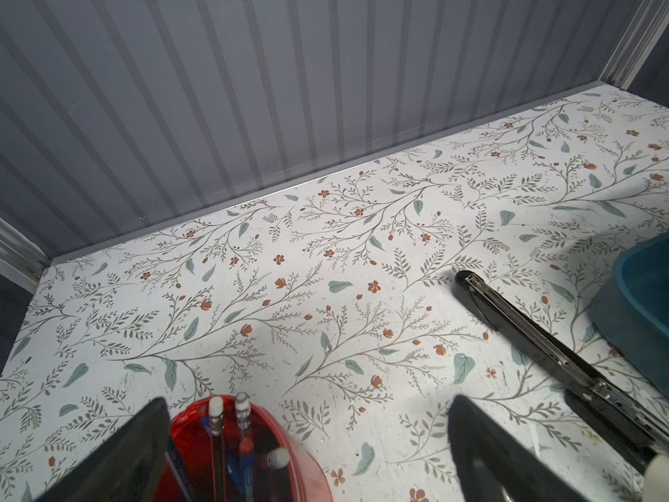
What move in the plane normal to the approach direction makes the tool tip face the red cup at column 253, row 456 head-on?
A: 0.027 m left and 0.064 m up B: 0.027 m right and 0.064 m down C: 0.027 m right and 0.064 m up D: 0.027 m left and 0.064 m down
Answer: D
How far is the red cup at column 253, row 456 in front of your fingers, counting only the direction they point?
A: 0.006 m B: 0.023 m C: 0.046 m D: 0.012 m
Answer: B
Let me know the depth of the black stapler at column 535, row 339.
A: 0.087 m B: 0.154 m C: 0.274 m
Answer: C
In this picture, the black stapler at column 535, row 339 is left of the gripper or right?
A: left B: right
Answer: B
